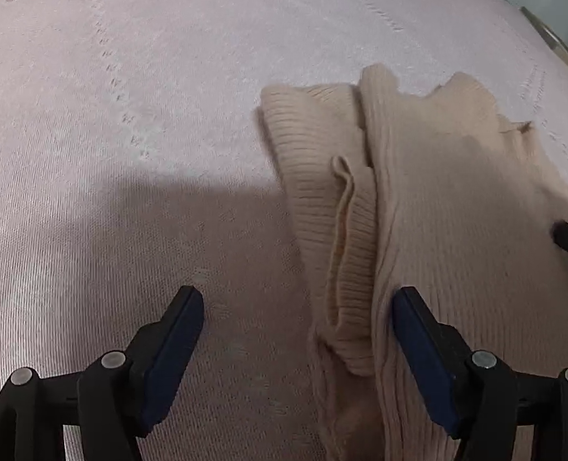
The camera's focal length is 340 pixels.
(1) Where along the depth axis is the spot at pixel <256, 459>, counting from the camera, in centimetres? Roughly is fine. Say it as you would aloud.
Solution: eleven centimetres
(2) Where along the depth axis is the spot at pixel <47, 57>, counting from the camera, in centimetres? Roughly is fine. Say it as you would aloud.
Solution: seventeen centimetres
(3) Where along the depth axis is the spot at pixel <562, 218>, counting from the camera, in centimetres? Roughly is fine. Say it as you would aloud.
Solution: twenty-three centimetres
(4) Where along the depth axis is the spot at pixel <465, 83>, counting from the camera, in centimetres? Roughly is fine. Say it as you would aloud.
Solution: twenty-five centimetres
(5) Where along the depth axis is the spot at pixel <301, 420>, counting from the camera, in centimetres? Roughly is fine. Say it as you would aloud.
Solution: twelve centimetres
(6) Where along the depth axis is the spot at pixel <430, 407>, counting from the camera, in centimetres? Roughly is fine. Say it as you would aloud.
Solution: eight centimetres
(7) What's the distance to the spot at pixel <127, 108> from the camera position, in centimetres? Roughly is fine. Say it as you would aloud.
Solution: seventeen centimetres
